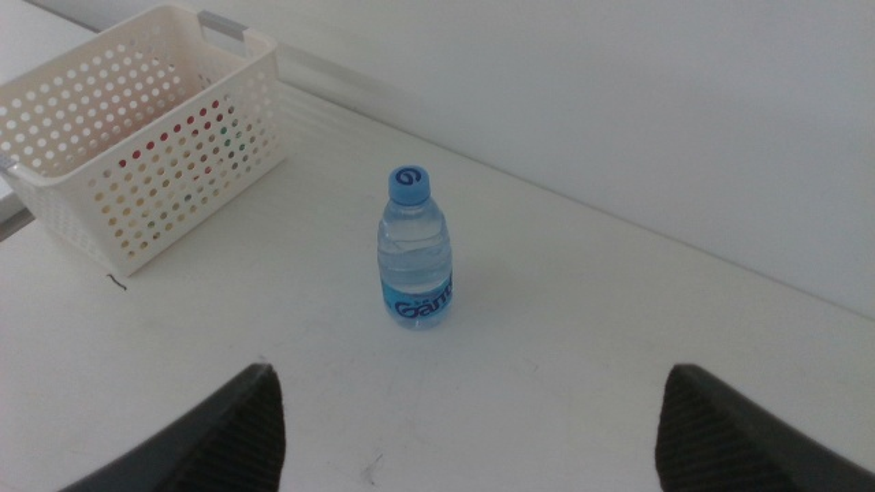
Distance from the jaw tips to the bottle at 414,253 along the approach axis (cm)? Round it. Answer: 37
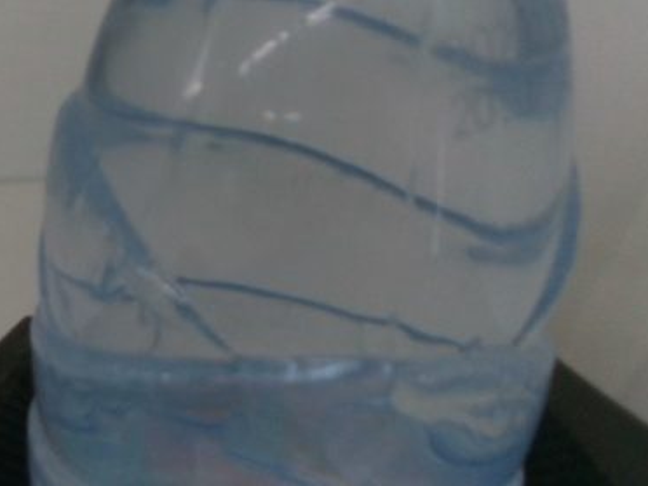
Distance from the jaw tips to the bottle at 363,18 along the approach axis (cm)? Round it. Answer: 16
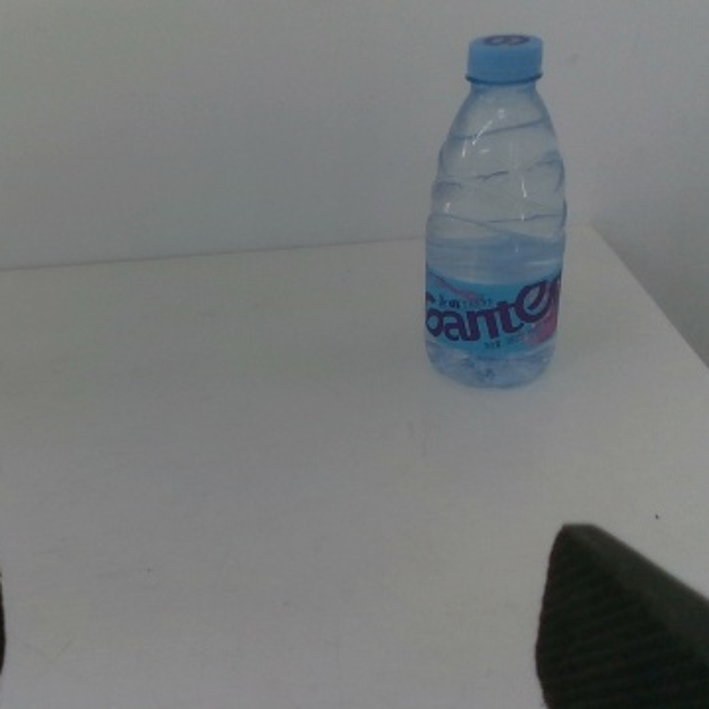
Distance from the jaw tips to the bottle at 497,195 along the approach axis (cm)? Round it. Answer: 30
